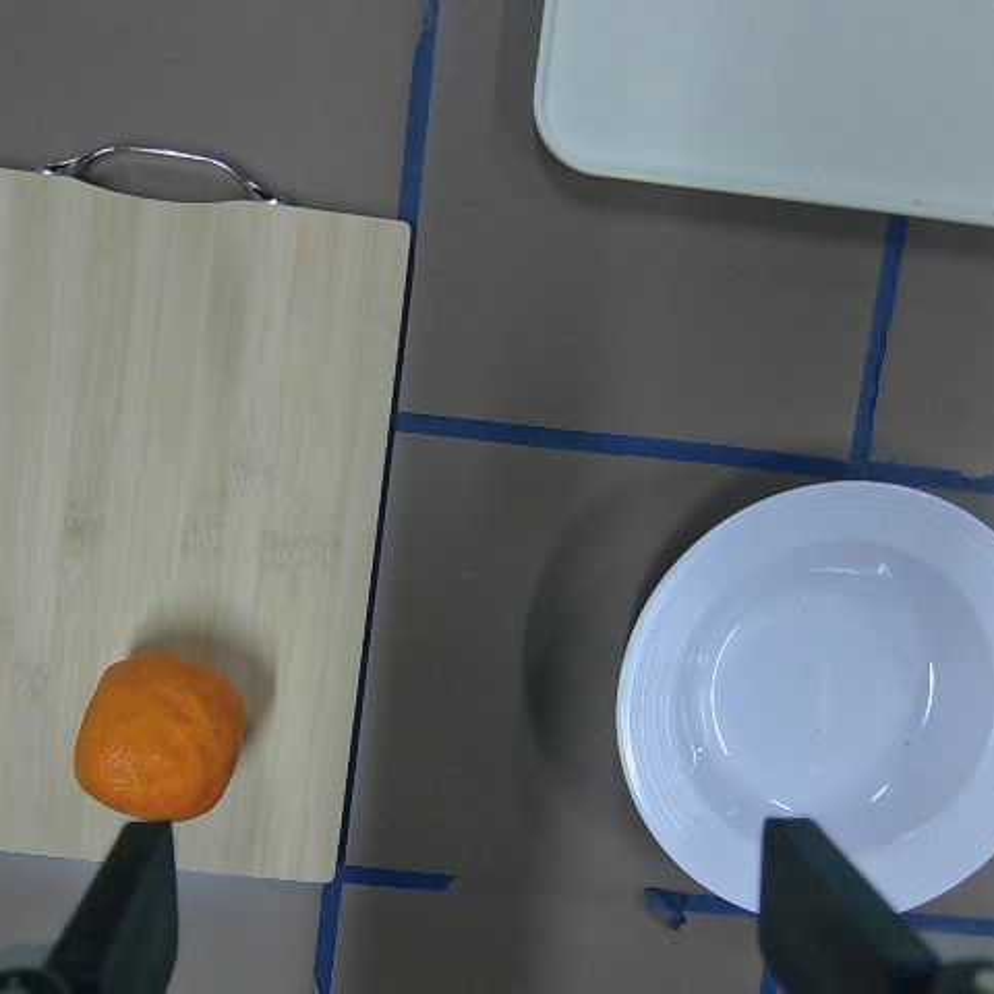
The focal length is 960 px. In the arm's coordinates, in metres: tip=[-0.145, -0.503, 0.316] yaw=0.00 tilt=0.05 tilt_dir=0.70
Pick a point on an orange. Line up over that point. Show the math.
Orange: pixel (160, 738)
Going straight down, the gripper lands at: (389, 562)
Offset right in the image ≈ -0.103 m
Offset up in the image ≈ -0.064 m
Image right, in the arm's axes = (cos(yaw), sin(yaw)) = (cos(0.00), sin(0.00)) = (1.000, 0.000)
Image up, in the arm's axes = (-sin(yaw), cos(yaw)) = (0.000, 1.000)
Move = offset right × image right + offset up × image up = -0.103 × (1.000, 0.000) + (-0.064) × (0.000, 1.000) = (-0.103, -0.064) m
Goal = tip + move = (-0.145, -0.503) + (-0.103, -0.064) = (-0.248, -0.567) m
Length of the move = √((-0.103)² + (-0.064)²) = 0.121 m
Lined up to begin with (within 0.02 m)? 0.121 ≥ 0.02, so no
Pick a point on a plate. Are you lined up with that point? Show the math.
Plate: pixel (825, 700)
Going straight down, the gripper lands at: (389, 562)
Offset right in the image ≈ 0.226 m
Offset up in the image ≈ -0.078 m
Image right, in the arm's axes = (cos(yaw), sin(yaw)) = (cos(0.00), sin(0.00)) = (1.000, 0.000)
Image up, in the arm's axes = (-sin(yaw), cos(yaw)) = (0.000, 1.000)
Move = offset right × image right + offset up × image up = 0.226 × (1.000, 0.000) + (-0.078) × (0.000, 1.000) = (0.226, -0.078) m
Goal = tip + move = (-0.145, -0.503) + (0.226, -0.078) = (0.081, -0.581) m
Length of the move = √(0.226² + (-0.078)²) = 0.239 m
Lined up (within 0.02 m)? 0.239 ≥ 0.02, so no
